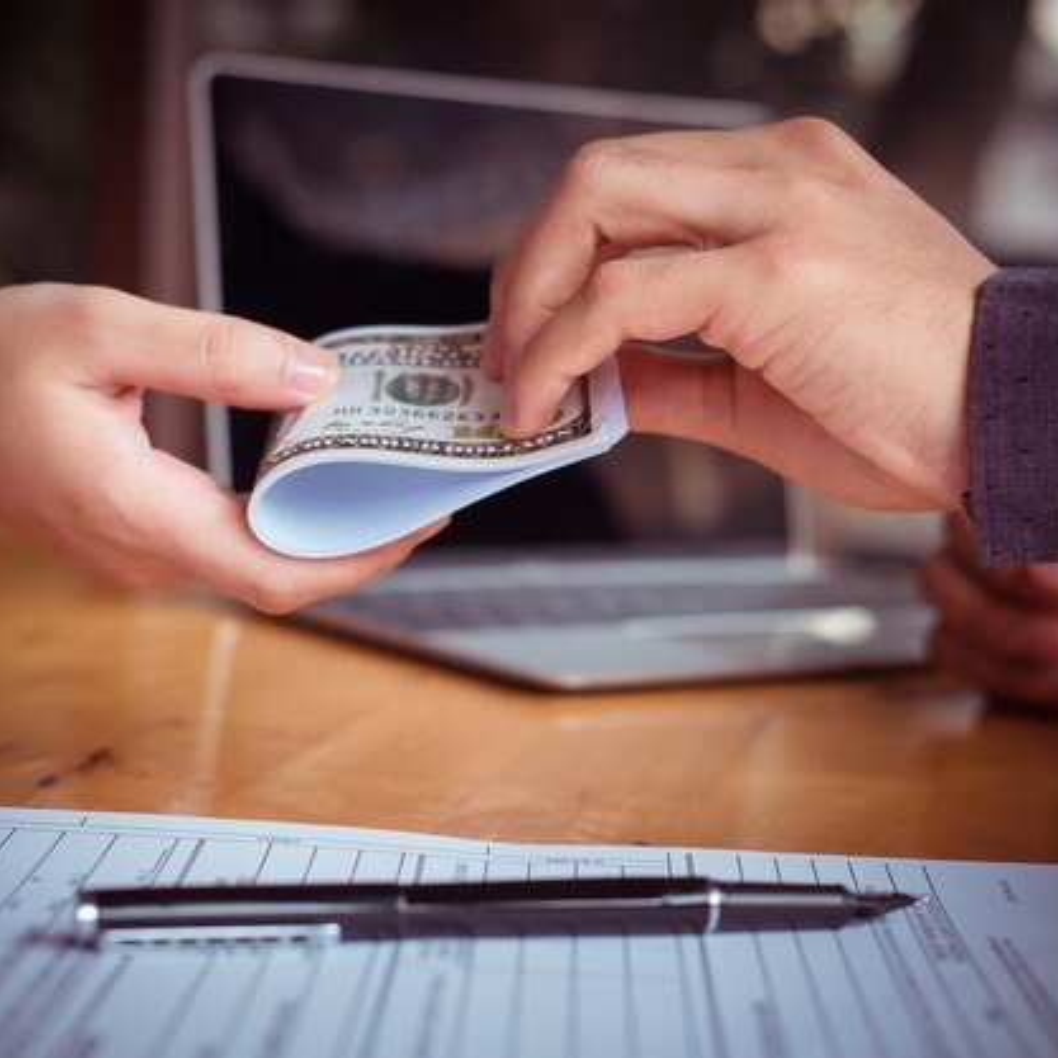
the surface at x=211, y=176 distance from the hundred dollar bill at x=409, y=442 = 23 cm
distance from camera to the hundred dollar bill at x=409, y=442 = 44 cm
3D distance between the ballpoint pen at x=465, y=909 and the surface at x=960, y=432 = 17 cm
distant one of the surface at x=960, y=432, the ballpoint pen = the surface at x=960, y=432
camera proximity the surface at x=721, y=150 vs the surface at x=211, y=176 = the surface at x=721, y=150
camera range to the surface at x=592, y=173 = 44 cm
